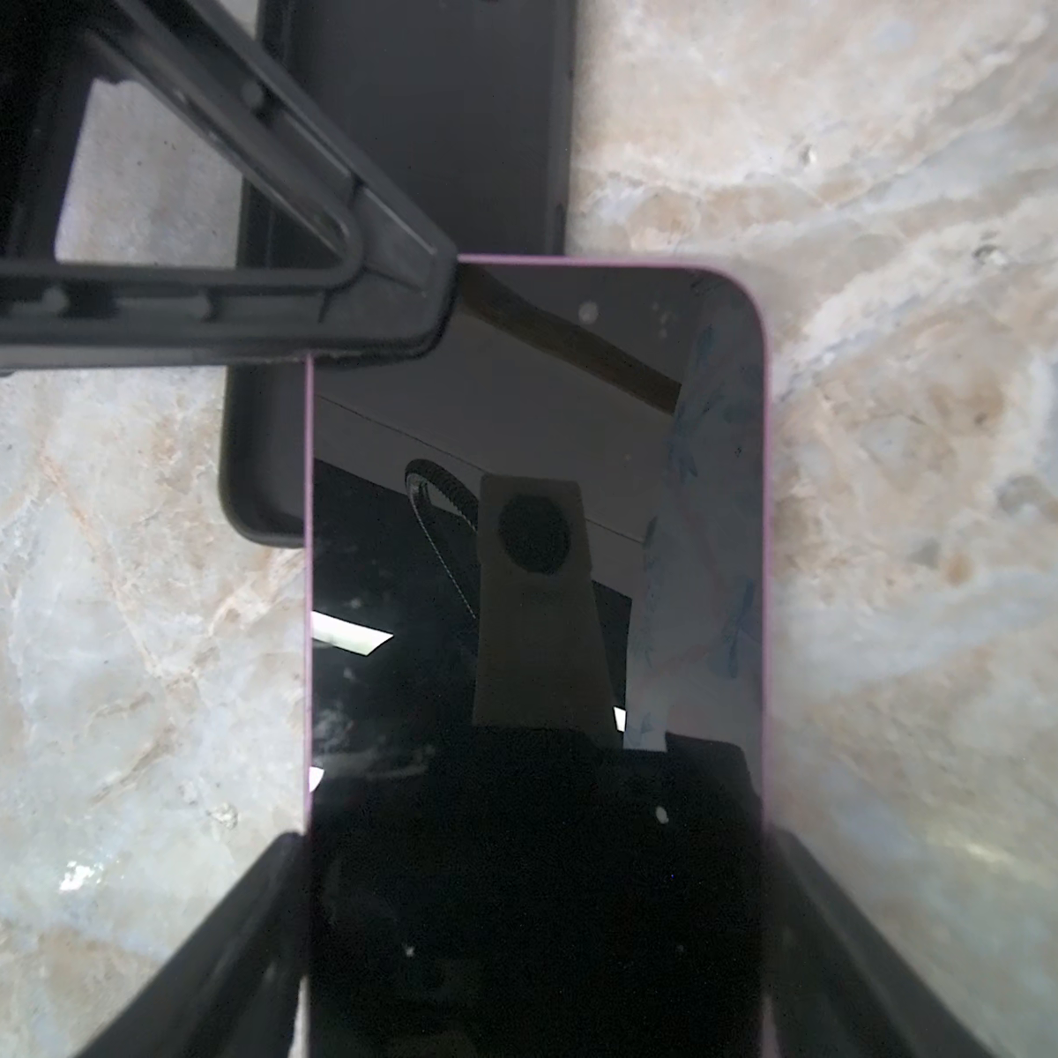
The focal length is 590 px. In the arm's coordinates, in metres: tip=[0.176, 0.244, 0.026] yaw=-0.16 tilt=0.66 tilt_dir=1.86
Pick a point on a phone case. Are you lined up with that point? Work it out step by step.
Phone case: pixel (428, 137)
Going straight down, the gripper lands at: (525, 868)
Error right in the picture ≈ -0.023 m
Error up in the picture ≈ 0.131 m
Picture right, in the arm's axes = (cos(yaw), sin(yaw)) = (cos(-0.16), sin(-0.16)) = (0.987, -0.159)
Picture up, in the arm's axes = (-sin(yaw), cos(yaw)) = (0.159, 0.987)
Move = error right · picture right + error up · picture up = -0.023 · (0.987, -0.159) + 0.131 · (0.159, 0.987) = (-0.002, 0.133) m
Goal = tip + move = (0.176, 0.244) + (-0.002, 0.133) = (0.174, 0.377) m
Distance to move = √((-0.002)² + 0.133²) = 0.133 m
Lined up (within 0.02 m)? 0.133 ≥ 0.02, so no
